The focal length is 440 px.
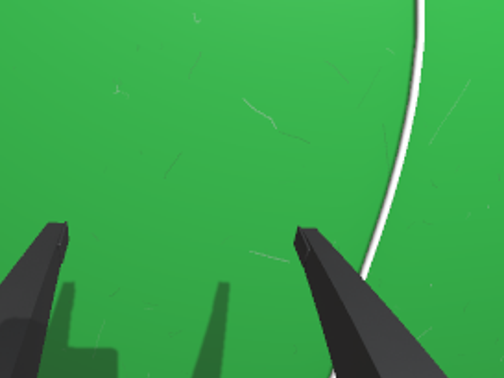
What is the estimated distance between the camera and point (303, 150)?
0.247 meters

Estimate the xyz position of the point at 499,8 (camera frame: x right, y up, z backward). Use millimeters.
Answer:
(158, 105, -228)

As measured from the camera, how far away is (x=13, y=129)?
22.1 centimetres

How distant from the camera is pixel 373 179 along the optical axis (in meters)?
0.259

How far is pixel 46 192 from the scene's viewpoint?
238mm

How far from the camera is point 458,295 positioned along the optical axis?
0.303 m

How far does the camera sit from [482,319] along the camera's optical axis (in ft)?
1.042

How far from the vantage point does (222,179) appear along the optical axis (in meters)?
0.248

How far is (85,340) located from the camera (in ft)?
0.927

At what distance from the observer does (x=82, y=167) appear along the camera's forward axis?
235 mm
